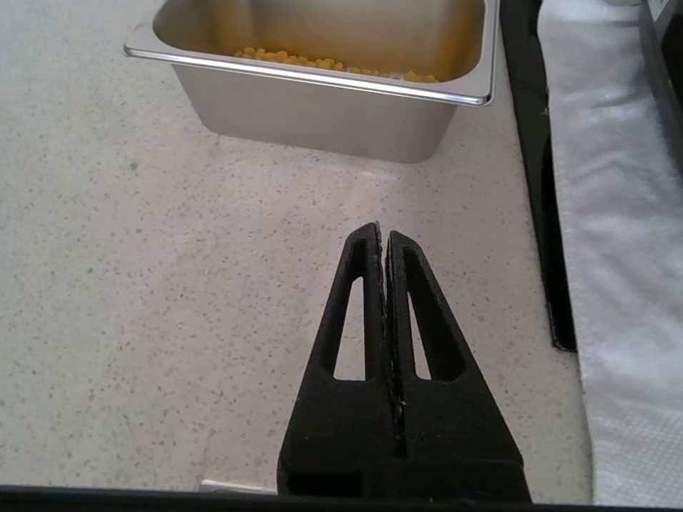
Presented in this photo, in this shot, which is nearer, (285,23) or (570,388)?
(570,388)

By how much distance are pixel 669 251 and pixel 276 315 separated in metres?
0.25

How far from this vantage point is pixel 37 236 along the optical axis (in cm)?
31.0

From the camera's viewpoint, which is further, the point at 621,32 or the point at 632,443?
the point at 621,32

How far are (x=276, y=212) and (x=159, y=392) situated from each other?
0.442ft

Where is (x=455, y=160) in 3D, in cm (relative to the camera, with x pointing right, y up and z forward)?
(8.2, 6.9, 33.8)

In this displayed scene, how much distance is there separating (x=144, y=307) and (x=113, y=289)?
2.6 centimetres

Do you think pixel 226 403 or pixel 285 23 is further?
pixel 285 23

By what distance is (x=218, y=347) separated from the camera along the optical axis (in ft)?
0.90

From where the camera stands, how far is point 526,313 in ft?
0.93

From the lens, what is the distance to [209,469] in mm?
242

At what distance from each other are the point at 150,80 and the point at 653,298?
0.41 metres

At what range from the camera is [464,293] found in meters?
0.29

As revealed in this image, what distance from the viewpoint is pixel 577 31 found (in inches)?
15.77

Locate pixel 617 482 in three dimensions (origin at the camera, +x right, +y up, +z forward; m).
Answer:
(0.143, -0.117, 0.239)

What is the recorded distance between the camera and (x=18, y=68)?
40.0 centimetres

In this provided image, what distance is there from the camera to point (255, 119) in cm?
32.0

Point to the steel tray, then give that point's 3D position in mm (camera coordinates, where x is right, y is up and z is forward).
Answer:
(332, 107), at (-6, 93, 291)
